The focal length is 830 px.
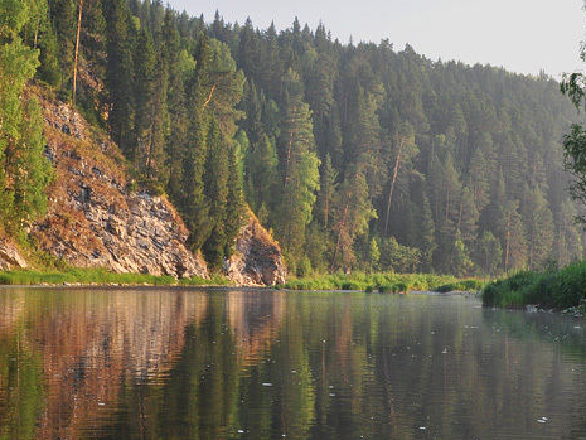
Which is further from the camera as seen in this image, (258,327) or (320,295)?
(320,295)

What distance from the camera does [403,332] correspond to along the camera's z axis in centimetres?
2719

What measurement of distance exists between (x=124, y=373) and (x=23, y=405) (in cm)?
369

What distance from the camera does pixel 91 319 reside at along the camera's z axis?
28002 mm

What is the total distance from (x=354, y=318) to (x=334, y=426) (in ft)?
81.8

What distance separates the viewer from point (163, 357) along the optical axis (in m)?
17.1

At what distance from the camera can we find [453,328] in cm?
2981

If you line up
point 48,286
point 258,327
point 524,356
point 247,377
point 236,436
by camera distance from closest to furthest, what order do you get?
1. point 236,436
2. point 247,377
3. point 524,356
4. point 258,327
5. point 48,286

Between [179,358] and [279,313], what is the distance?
21058 millimetres

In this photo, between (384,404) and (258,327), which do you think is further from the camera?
(258,327)

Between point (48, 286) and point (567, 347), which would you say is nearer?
point (567, 347)

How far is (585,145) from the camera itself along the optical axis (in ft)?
160

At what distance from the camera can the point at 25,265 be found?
7569 centimetres

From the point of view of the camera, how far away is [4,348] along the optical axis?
56.4ft

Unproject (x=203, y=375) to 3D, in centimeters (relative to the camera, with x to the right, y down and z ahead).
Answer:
(-159, 274, 1450)

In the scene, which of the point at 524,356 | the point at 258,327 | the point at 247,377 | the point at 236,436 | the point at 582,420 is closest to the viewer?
the point at 236,436

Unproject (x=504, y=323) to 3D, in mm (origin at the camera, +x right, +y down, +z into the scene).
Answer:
(8069, 3996, 32958)

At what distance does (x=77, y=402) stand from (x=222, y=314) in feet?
78.8

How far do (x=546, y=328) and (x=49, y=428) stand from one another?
2320 cm

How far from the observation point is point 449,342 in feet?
77.2

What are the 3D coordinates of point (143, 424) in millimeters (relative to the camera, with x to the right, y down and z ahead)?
(-1799, 2449, 9774)

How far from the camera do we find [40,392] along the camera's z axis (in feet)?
38.3

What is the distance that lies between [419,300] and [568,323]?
3383 centimetres
